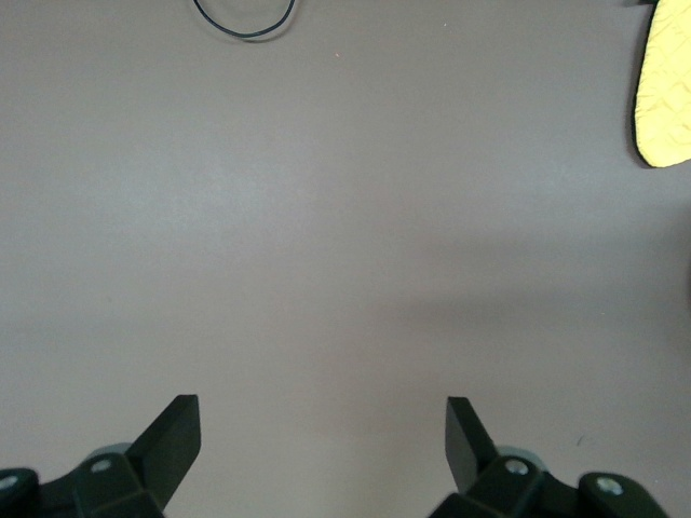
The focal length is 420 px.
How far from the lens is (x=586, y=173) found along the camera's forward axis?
0.600 m

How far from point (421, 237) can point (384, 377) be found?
21.7 centimetres

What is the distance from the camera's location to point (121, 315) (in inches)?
24.72

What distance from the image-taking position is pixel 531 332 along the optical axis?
0.627 meters

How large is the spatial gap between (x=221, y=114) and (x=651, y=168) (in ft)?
2.044

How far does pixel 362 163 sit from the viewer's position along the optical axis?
60.0cm

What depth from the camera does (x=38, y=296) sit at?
62.6 centimetres

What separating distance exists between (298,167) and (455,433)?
0.513 metres

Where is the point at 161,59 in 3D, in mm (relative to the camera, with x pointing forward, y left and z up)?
(587, 265, 288)

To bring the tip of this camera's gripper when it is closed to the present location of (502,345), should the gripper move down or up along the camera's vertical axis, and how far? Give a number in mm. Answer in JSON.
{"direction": "down", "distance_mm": 62}

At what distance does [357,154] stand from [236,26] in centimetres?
24.5

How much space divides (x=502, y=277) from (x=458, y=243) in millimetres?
84

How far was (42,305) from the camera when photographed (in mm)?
627

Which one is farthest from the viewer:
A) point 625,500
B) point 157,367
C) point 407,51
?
point 157,367

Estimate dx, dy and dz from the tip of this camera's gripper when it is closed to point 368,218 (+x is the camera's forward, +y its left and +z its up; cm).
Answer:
(44.4, -3.9, 12.8)

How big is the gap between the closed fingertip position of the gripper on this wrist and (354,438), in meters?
0.526

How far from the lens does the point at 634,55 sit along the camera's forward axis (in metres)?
0.581

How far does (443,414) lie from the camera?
64.2 centimetres

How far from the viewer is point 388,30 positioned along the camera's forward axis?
58.0 centimetres

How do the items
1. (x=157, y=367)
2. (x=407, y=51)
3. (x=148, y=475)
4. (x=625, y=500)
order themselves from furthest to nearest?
(x=157, y=367), (x=407, y=51), (x=148, y=475), (x=625, y=500)

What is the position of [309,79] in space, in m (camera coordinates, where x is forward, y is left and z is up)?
(0.588, 0.056, 0.260)

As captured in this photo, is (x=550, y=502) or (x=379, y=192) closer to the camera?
(x=550, y=502)

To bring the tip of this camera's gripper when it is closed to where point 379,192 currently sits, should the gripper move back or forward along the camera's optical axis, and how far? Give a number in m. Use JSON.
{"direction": "forward", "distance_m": 0.440}

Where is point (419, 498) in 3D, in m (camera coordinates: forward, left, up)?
(0.657, -0.112, -0.371)

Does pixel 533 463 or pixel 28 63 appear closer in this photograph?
pixel 533 463

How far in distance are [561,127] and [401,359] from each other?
40.9 cm

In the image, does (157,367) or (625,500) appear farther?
(157,367)
